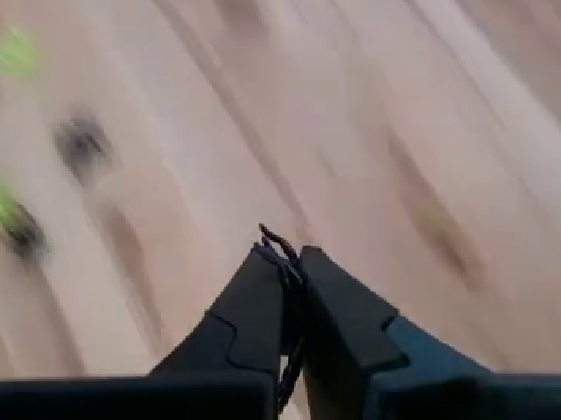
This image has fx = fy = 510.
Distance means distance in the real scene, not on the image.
line length pixel (x=414, y=255) to pixel (x=116, y=171) ... 141 mm
camera depth of pixel (x=84, y=106) ... 248 mm
pixel (x=297, y=187) → pixel (x=222, y=285) length ... 53 mm
Distance (pixel (x=84, y=106), pixel (x=150, y=187)) ... 59 mm
camera range to pixel (x=89, y=373) ... 240 mm
deeper object, pixel (x=297, y=187) vs pixel (x=116, y=171) ... pixel (x=116, y=171)
pixel (x=414, y=255) vs pixel (x=222, y=285) closest ... pixel (x=414, y=255)
pixel (x=150, y=187) range from camera ... 231 mm
